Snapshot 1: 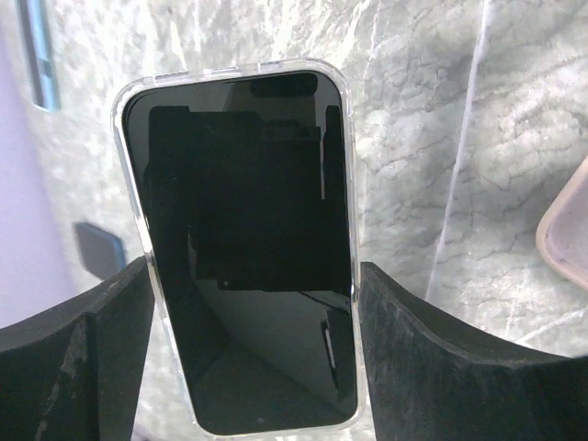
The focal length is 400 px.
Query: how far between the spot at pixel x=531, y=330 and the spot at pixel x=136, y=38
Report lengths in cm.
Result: around 33.6 centimeters
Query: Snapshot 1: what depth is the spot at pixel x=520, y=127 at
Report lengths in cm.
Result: around 14.4 centimeters
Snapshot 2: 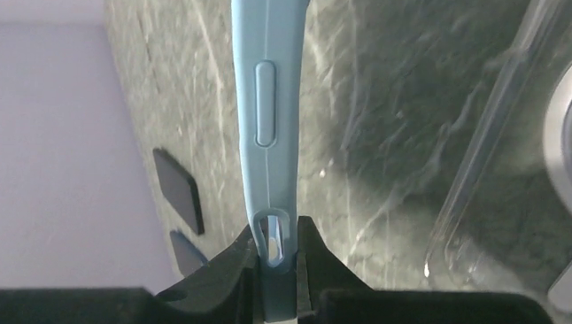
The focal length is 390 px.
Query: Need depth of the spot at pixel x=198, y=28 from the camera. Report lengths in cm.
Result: around 29.3 centimeters
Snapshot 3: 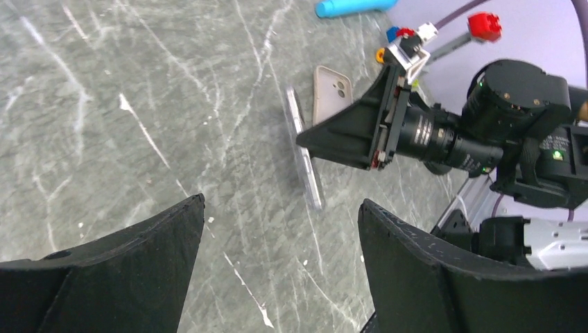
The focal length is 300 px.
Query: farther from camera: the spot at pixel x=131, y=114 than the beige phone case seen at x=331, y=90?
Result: no
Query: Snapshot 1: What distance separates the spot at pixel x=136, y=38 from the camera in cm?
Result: around 32.0 centimeters
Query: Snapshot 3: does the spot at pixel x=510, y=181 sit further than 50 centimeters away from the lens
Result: no
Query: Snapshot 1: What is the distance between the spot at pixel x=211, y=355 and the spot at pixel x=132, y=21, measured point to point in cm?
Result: around 29.0 centimeters
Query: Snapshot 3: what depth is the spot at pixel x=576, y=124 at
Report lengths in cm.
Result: around 29.7 centimeters
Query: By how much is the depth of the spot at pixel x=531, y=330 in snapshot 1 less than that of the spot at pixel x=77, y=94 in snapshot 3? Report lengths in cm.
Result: 15.4 centimeters
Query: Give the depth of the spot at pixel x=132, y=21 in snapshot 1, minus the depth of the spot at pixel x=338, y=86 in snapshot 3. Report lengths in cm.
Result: -21.0 centimeters
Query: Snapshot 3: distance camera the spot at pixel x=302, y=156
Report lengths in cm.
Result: around 38.9 centimeters
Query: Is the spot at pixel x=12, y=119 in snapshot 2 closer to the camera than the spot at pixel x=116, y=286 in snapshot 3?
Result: no
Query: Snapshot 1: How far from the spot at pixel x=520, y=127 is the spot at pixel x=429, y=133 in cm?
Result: around 3.4 centimeters
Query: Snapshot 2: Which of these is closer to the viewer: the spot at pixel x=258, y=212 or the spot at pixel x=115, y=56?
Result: the spot at pixel x=258, y=212
